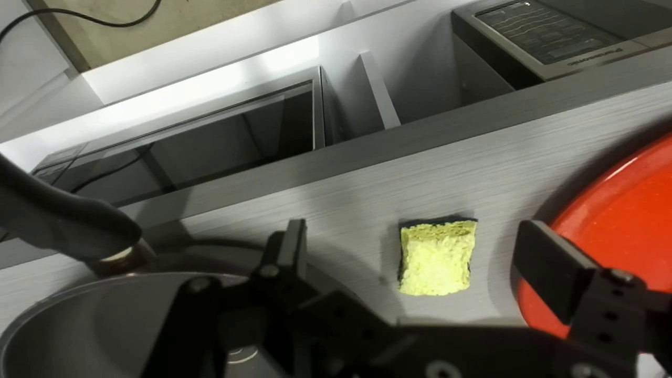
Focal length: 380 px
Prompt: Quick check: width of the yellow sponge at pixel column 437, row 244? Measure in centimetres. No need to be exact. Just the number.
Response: 5

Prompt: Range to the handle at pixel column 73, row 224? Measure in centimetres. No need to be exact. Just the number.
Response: 19

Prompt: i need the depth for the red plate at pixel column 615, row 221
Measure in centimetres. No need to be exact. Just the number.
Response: 28

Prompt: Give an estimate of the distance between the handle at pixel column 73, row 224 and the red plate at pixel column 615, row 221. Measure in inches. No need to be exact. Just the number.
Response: 13

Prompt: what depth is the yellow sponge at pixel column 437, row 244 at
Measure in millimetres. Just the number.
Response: 268

